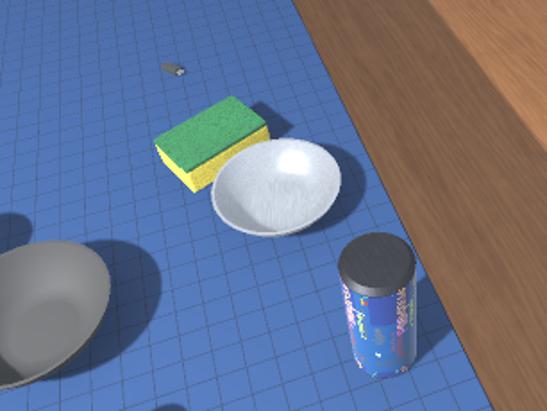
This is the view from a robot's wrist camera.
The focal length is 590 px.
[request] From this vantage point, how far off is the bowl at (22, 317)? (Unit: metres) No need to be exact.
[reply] I'd estimate 0.58 metres.
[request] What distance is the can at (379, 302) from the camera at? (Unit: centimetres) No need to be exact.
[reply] Depth: 38 centimetres.
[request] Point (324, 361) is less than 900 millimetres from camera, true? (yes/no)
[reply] Yes
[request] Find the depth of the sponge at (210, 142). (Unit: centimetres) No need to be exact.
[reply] Roughly 65 centimetres.
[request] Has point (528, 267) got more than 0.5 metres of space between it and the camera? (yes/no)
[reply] Yes
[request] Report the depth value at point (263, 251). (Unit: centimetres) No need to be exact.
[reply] It's roughly 58 centimetres from the lens.
